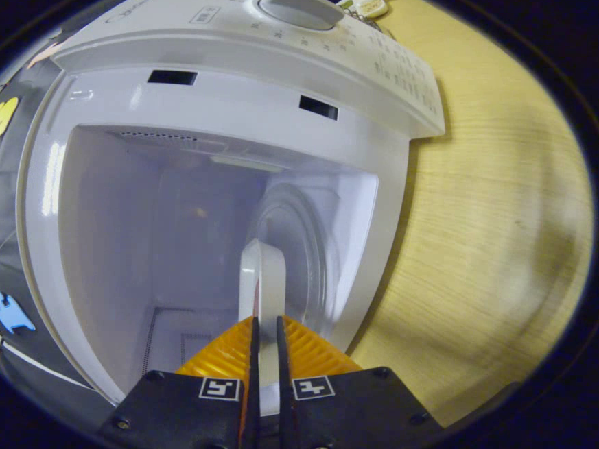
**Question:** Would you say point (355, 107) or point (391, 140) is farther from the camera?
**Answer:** point (391, 140)

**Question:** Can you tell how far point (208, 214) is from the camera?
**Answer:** 332 mm

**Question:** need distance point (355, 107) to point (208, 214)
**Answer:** 292 mm

